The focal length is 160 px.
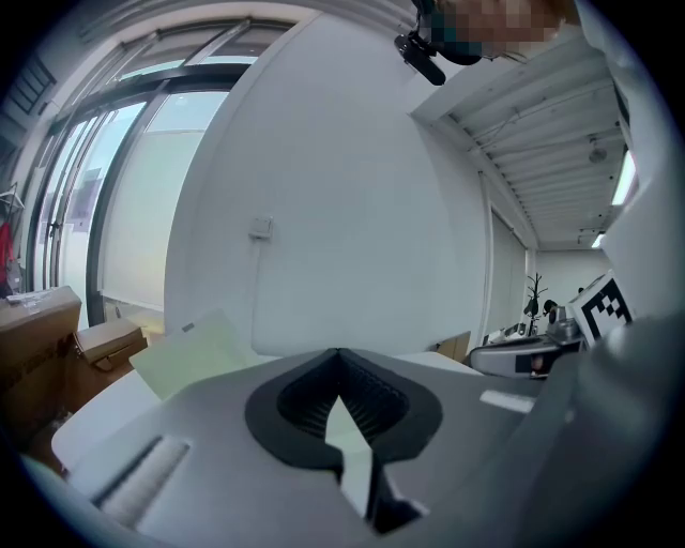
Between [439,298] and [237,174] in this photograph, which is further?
[439,298]

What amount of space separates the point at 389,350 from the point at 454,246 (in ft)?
2.912

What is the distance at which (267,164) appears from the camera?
588 millimetres

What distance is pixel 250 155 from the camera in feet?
1.838

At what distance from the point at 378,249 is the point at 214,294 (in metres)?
0.745

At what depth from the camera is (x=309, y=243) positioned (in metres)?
0.660

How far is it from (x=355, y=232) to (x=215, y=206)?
0.612 metres

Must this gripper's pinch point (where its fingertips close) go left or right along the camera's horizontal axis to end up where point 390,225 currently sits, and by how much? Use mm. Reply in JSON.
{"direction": "right", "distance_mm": 257}

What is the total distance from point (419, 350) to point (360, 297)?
1.890 ft

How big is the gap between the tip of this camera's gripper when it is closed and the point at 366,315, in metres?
0.670

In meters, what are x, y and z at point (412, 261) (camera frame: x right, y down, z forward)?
(0.413, -0.055, 0.866)

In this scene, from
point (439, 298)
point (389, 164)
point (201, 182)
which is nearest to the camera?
point (201, 182)

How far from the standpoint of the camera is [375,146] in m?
0.792

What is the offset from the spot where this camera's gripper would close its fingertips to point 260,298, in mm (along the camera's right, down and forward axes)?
(-320, 53, 481)

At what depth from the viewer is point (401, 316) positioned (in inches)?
32.83

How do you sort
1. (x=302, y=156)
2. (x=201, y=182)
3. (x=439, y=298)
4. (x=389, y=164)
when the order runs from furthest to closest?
(x=439, y=298), (x=389, y=164), (x=302, y=156), (x=201, y=182)

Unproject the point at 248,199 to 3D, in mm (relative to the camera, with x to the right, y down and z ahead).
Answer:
(-368, -291, 570)

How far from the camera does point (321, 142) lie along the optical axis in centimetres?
67.3

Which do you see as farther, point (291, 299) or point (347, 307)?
point (347, 307)

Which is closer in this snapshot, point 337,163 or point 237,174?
point 237,174

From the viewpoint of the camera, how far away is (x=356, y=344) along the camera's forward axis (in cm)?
72.9

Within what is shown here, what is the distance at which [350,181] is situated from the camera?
72.8cm

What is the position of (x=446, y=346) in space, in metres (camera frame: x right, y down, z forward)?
(0.763, 0.536, 0.963)

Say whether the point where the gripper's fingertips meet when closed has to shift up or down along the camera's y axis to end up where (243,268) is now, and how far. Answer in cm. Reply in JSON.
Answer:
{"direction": "up", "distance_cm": 6.6}

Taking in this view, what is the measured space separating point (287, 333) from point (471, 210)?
1.783 meters

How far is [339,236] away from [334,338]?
462mm

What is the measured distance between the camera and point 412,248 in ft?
2.844
